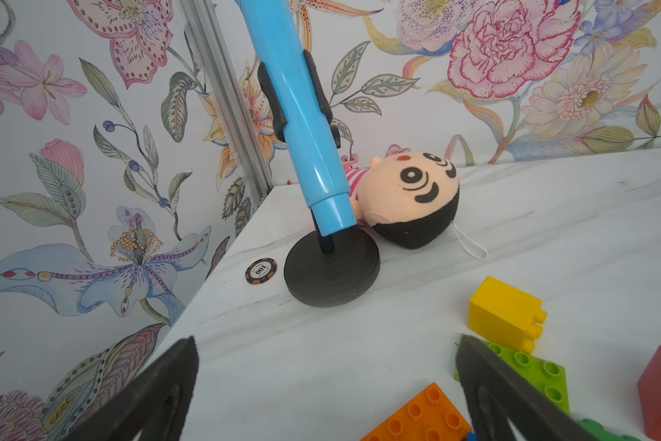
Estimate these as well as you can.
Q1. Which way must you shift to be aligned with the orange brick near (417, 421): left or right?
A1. right

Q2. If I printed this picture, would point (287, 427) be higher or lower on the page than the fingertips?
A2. lower

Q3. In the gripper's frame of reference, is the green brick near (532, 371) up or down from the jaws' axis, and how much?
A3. 88mm down

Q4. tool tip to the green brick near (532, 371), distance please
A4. 169mm

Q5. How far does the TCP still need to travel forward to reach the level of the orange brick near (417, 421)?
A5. 31mm

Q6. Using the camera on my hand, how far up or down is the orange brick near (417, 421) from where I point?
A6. 105mm down

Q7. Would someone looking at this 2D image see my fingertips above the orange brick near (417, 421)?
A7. yes

